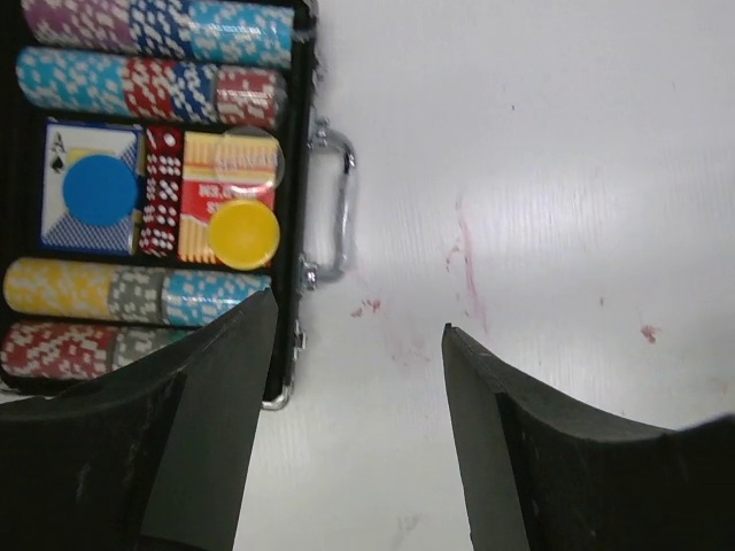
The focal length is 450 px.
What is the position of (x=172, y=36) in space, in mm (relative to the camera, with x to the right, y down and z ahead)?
(-133, -165, 300)

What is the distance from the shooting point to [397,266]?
35.6cm

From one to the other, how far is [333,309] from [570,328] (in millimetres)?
192

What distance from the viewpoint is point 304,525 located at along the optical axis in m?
0.36

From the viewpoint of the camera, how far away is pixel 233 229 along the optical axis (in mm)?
315

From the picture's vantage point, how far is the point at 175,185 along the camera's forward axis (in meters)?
0.32

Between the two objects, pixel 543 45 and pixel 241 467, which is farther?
pixel 543 45

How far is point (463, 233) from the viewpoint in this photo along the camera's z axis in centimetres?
35.8

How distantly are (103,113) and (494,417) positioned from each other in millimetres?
343

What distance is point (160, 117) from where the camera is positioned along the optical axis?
0.31 metres

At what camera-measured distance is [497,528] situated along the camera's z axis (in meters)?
0.09

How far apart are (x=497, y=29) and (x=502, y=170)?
112 millimetres

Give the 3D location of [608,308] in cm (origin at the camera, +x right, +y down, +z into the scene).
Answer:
(19.4, 2.2, 36.5)

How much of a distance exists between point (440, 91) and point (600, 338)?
237 millimetres

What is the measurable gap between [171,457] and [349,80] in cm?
32.9

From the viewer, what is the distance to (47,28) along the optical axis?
0.30m

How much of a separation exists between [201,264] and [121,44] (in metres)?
0.16

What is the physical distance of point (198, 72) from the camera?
299 mm

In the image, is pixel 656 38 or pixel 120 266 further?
pixel 656 38

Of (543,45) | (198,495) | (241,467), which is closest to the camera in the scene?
(198,495)

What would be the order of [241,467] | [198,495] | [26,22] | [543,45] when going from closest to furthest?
1. [198,495]
2. [241,467]
3. [26,22]
4. [543,45]

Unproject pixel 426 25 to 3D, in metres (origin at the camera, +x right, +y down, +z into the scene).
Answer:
(0.044, -0.201, 0.352)
